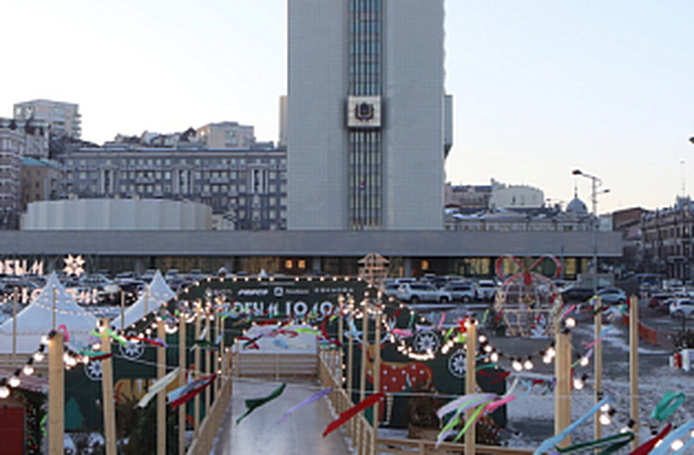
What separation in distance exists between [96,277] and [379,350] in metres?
60.3

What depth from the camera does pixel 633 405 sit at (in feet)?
45.8

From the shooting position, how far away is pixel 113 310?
57501mm

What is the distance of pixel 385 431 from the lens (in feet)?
80.6

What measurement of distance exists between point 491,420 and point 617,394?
28.5ft

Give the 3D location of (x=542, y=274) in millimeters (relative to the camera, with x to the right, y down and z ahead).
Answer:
(12572, 3082, 64633)

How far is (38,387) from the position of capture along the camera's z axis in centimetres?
1696

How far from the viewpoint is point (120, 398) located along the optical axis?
21.2 metres

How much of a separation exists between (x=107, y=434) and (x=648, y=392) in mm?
23525

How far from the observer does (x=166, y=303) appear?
3318 centimetres

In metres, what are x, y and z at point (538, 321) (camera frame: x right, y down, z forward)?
(9.03, 4.47, 47.58)

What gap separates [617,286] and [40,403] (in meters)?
59.2

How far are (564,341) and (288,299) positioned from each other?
17.1 meters

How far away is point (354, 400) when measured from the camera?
83.5ft

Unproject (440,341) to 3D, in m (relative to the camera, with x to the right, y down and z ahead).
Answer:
(2.35, 2.88, 25.21)

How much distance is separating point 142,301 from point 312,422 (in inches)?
324

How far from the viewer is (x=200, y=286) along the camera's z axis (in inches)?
1084

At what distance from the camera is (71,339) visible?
26.0m
